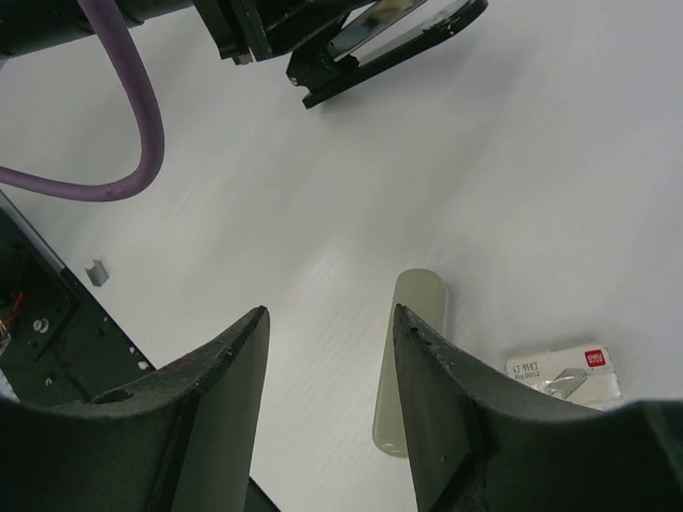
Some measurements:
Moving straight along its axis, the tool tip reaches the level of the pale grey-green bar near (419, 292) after 6.0 cm.
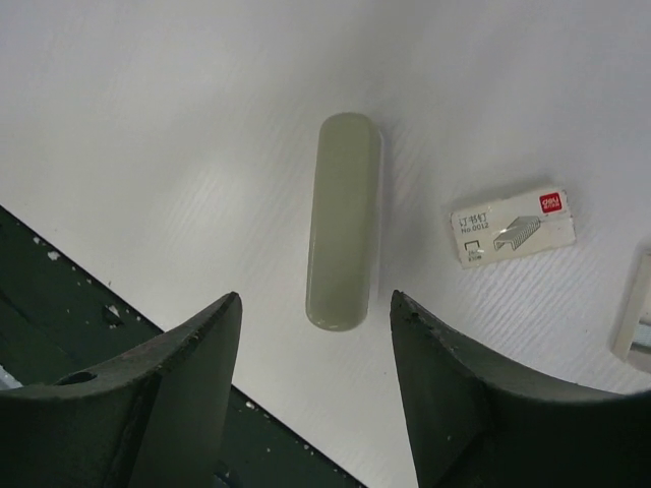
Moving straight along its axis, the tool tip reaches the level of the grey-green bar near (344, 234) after 4.4 cm.
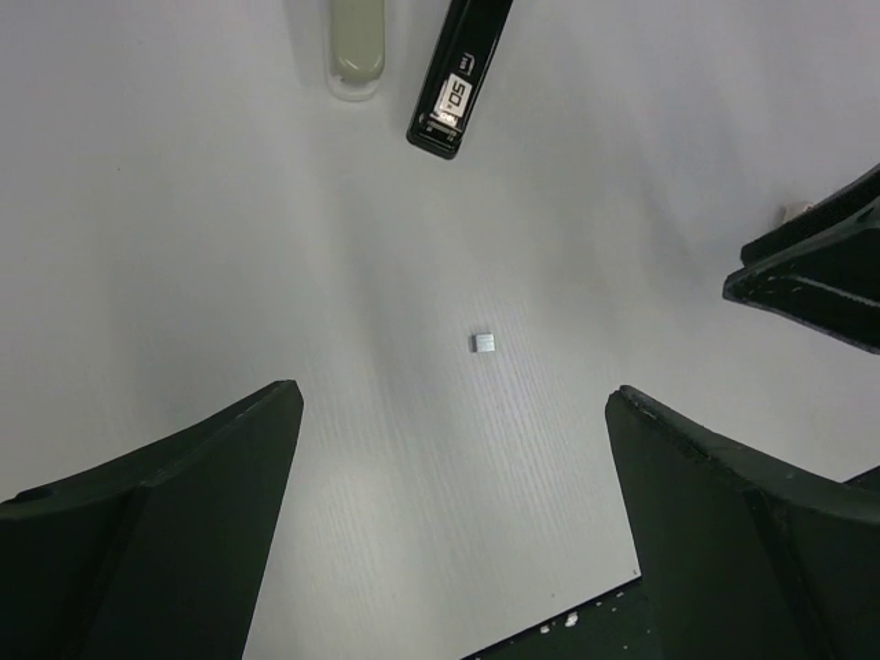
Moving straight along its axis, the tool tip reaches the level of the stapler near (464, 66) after 21.4 cm.
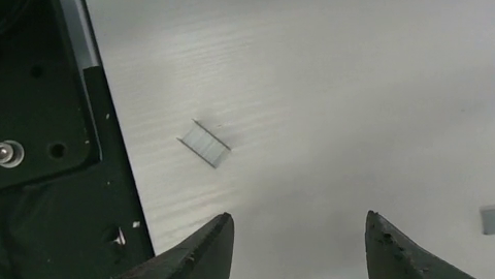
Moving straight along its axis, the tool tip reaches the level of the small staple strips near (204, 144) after 6.3 cm.
